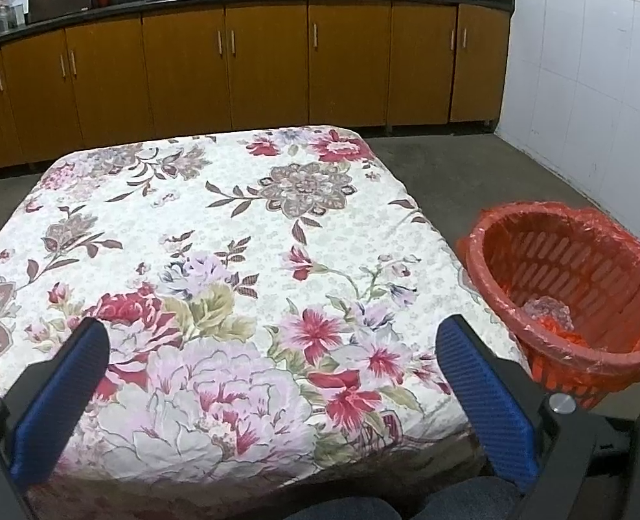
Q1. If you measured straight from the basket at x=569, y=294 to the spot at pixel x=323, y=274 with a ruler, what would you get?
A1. Straight line: 39.6 cm.

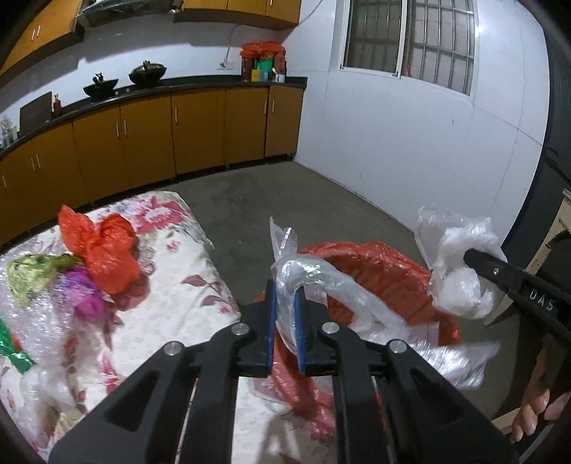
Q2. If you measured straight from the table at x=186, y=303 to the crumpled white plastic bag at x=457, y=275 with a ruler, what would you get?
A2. Straight line: 26.8 cm.

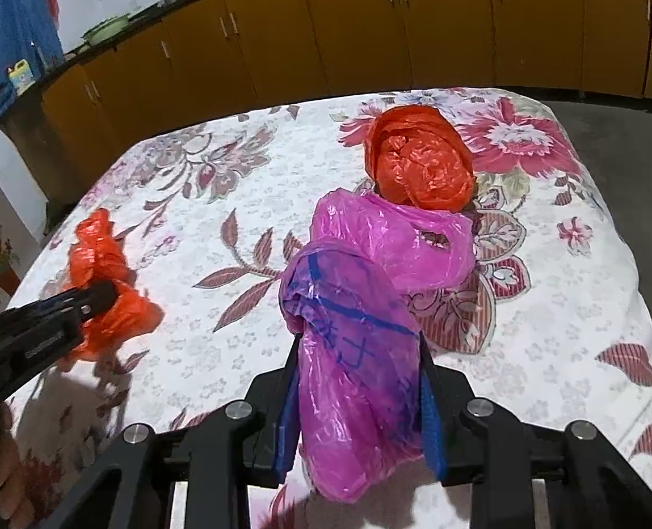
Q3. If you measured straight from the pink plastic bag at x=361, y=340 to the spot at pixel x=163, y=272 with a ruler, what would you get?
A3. Straight line: 18.3 cm.

